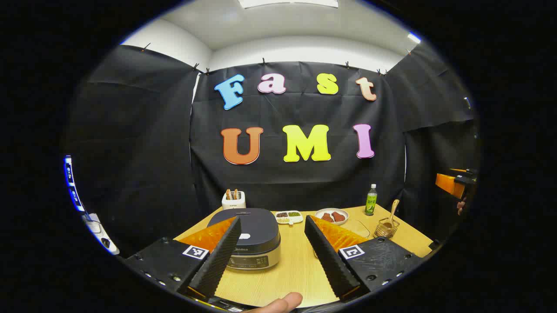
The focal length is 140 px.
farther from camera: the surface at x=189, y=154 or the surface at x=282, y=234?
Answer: Of the surface at x=189, y=154 and the surface at x=282, y=234, the one sitting further away is the surface at x=189, y=154.
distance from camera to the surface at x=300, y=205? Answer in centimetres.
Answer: The distance between the lens and the surface at x=300, y=205 is 90.7 cm.
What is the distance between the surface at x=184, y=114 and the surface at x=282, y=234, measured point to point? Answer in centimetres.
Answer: The estimated distance from the surface at x=282, y=234 to the surface at x=184, y=114 is 108.8 cm.
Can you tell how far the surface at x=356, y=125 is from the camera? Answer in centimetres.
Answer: The photo places the surface at x=356, y=125 at a depth of 87.3 cm.
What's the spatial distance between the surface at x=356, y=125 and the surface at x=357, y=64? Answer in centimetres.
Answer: The segment joining the surface at x=356, y=125 and the surface at x=357, y=64 has a length of 74.5 cm.
